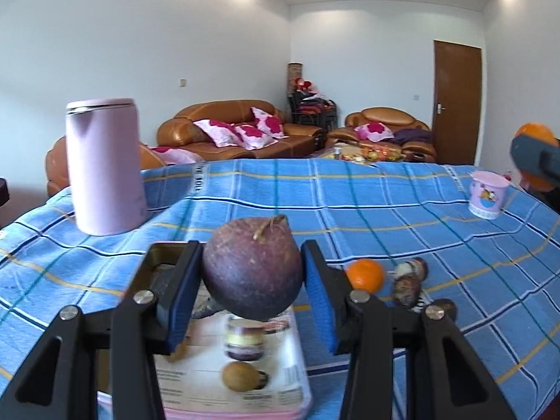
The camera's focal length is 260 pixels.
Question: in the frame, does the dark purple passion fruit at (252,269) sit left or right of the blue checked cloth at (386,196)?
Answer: left

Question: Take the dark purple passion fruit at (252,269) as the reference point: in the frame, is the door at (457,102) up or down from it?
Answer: up

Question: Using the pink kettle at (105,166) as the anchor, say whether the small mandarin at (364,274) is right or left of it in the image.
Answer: right

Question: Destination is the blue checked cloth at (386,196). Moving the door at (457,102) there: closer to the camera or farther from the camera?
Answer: closer

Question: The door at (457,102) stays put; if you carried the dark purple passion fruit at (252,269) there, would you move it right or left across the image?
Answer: right

